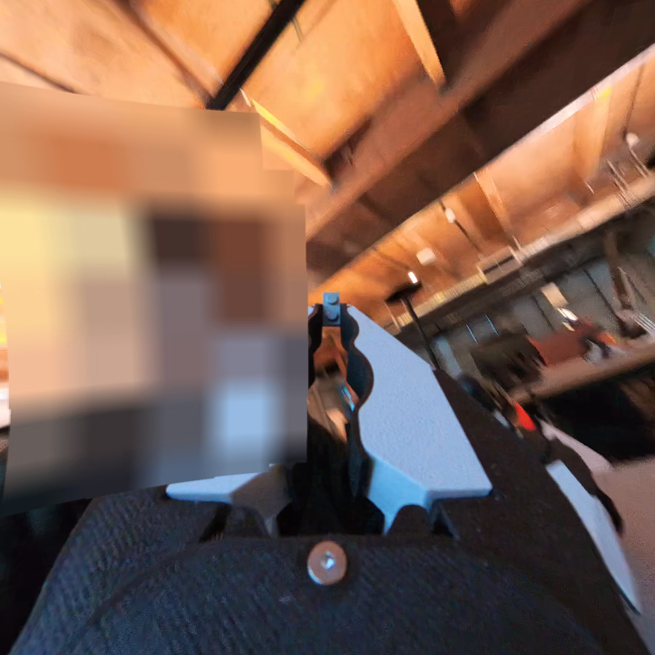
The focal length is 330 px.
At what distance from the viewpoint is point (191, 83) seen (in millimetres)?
2207

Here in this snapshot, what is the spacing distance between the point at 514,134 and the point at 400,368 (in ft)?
11.682

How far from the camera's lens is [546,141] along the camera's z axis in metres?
4.390

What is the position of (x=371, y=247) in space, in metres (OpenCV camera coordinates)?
(0.602, -1.040, 4.383)

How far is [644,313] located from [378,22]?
8.701ft

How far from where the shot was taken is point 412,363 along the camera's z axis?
0.097m

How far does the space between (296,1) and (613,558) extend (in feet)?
7.820

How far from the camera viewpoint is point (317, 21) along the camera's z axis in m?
2.364

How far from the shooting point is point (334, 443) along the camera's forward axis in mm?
467

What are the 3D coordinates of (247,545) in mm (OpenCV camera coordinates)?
(-13, 35, 52)

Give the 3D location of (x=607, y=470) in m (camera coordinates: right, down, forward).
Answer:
(0.445, 0.228, 0.505)

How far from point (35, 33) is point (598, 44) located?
3.605 m

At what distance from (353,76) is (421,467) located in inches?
137.07

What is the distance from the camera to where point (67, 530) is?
274 millimetres

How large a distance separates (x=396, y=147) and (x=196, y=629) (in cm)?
357.3

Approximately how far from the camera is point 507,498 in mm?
61

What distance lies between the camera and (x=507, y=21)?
2.554 meters

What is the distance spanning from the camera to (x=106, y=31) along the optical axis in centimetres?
183.2
